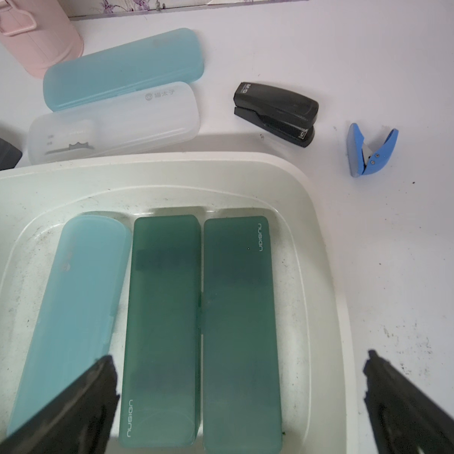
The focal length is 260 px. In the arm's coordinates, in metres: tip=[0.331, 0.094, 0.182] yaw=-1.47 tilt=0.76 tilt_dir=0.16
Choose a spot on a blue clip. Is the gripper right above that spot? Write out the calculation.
Blue clip: at (363, 164)
Spot straight below the gripper: (244, 332)
Gap right in the image: about 0.134 m
Gap up in the image: about 0.165 m
Image right, in the arm's axes = (cos(yaw), sin(yaw)) = (cos(-1.47), sin(-1.47)) = (0.101, -0.995)
Image up, in the arm's axes = (-sin(yaw), cos(yaw)) = (0.995, 0.101)
Move = gap right * image right + gap up * image up = 0.134 * (0.101, -0.995) + 0.165 * (0.995, 0.101) = (0.178, -0.117) m
New position = tip + move = (0.331, 0.094) + (0.178, -0.117) = (0.509, -0.023) m
Distance to move = sqrt(0.178^2 + (-0.117)^2) = 0.213 m
Lined up (within 0.02 m)? 0.213 >= 0.02, so no
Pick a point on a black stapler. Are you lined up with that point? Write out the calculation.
Black stapler: at (277, 109)
Spot straight below the gripper: (244, 332)
Gap right in the image: about 0.039 m
Gap up in the image: about 0.223 m
Image right, in the arm's axes = (cos(yaw), sin(yaw)) = (cos(-1.47), sin(-1.47)) = (0.101, -0.995)
Image up, in the arm's axes = (-sin(yaw), cos(yaw)) = (0.995, 0.101)
Move = gap right * image right + gap up * image up = 0.039 * (0.101, -0.995) + 0.223 * (0.995, 0.101) = (0.226, -0.016) m
New position = tip + move = (0.331, 0.094) + (0.226, -0.016) = (0.557, 0.078) m
Distance to move = sqrt(0.226^2 + (-0.016)^2) = 0.227 m
Lined up (within 0.02 m)? 0.227 >= 0.02, so no
